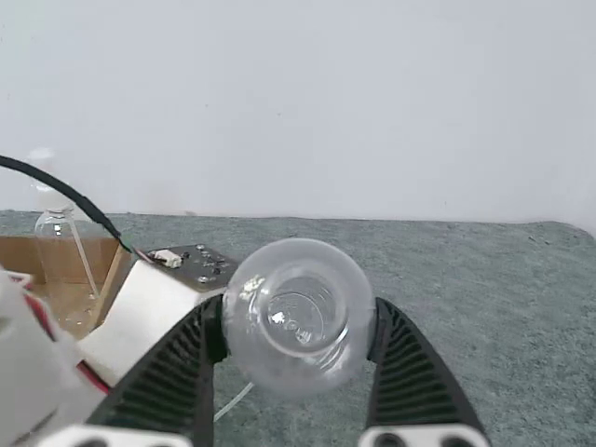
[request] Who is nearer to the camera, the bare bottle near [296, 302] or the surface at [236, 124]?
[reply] The bare bottle near [296, 302]
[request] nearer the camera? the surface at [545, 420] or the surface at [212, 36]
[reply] The surface at [545, 420]
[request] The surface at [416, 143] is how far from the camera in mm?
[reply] Approximately 513 mm
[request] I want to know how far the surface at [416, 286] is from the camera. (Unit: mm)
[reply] Approximately 441 mm
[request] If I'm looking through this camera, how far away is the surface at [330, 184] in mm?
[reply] Approximately 534 mm
